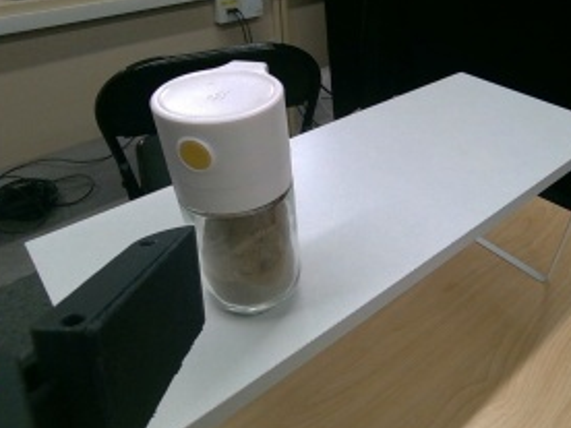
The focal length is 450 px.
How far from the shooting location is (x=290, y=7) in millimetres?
1680

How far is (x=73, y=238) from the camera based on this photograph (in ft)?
1.157

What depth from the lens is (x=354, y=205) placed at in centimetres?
35.9

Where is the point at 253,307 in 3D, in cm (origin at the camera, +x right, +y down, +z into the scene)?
(-1.8, 5.5, 26.6)

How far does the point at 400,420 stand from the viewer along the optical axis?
458 millimetres

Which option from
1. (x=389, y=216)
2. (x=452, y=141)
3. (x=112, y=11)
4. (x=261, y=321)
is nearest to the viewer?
(x=261, y=321)

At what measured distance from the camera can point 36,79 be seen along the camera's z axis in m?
1.343

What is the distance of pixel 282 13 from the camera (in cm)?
166.3

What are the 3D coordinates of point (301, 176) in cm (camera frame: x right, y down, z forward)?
(1.5, -3.3, 39.8)

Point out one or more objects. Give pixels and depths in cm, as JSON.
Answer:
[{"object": "jar", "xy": [232, 193], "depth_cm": 21.5}]

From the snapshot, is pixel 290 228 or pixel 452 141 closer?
pixel 290 228

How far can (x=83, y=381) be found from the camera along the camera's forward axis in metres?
0.066

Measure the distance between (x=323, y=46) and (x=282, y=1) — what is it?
28.8 centimetres

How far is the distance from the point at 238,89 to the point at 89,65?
1.350 m

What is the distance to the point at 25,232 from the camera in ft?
5.502

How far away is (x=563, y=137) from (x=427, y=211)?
0.201 m

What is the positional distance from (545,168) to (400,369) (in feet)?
0.907
